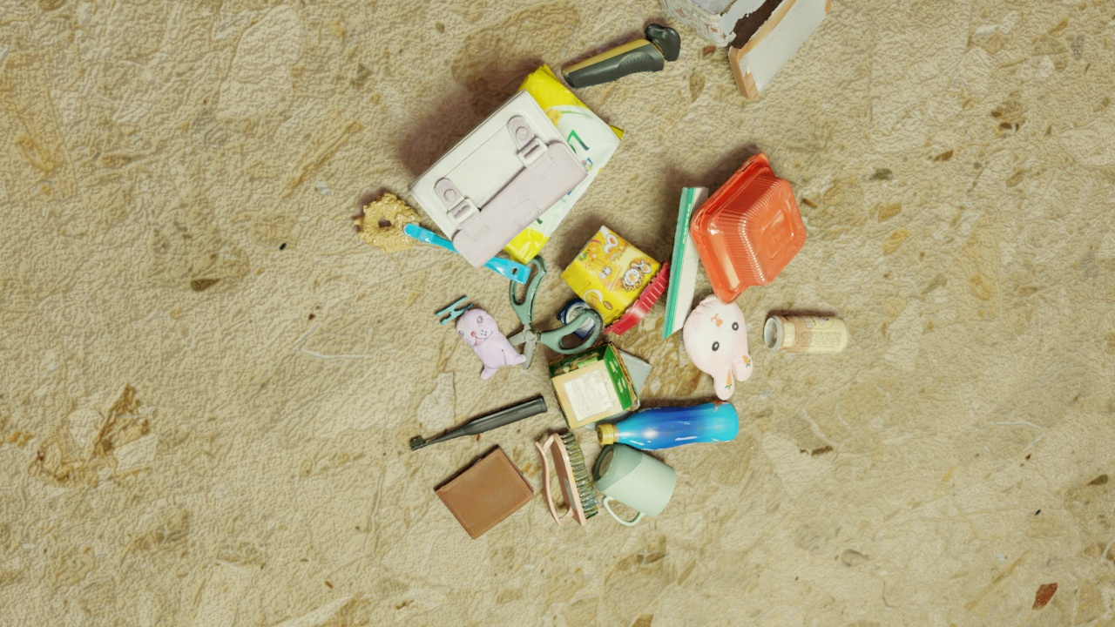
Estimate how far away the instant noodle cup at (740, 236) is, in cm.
114.1
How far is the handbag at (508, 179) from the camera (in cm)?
103.4
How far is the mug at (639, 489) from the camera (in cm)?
122.6
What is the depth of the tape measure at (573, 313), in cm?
119.2
